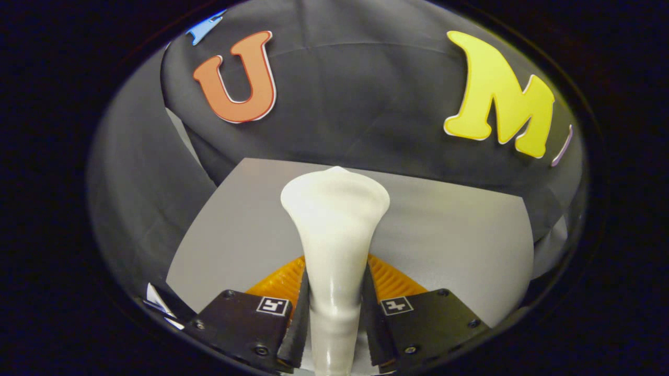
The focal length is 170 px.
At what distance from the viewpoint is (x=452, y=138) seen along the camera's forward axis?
0.286m

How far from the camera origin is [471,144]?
27.7 centimetres

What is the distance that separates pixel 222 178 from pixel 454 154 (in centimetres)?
75.5

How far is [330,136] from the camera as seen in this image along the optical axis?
35.4 cm

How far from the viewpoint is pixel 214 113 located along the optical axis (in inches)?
12.32

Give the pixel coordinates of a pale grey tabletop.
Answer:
(450,241)

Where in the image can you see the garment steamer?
[335, 230]

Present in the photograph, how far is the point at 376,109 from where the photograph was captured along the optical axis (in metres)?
0.278

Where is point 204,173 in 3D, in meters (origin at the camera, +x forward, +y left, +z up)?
(0.485, 0.518, 0.072)

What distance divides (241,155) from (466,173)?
0.653 metres

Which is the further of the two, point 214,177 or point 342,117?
point 214,177

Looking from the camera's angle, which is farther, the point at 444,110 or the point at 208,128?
the point at 208,128

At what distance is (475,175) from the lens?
13.49 inches

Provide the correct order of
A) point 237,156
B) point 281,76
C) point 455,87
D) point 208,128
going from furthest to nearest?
1. point 237,156
2. point 208,128
3. point 281,76
4. point 455,87

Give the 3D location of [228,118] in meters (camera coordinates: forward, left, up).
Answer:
(0.332, 0.294, 0.216)

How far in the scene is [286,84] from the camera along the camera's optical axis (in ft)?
0.828

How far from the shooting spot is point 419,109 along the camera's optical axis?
254 millimetres

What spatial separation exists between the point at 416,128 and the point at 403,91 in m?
0.094

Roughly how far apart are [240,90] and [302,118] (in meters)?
0.179
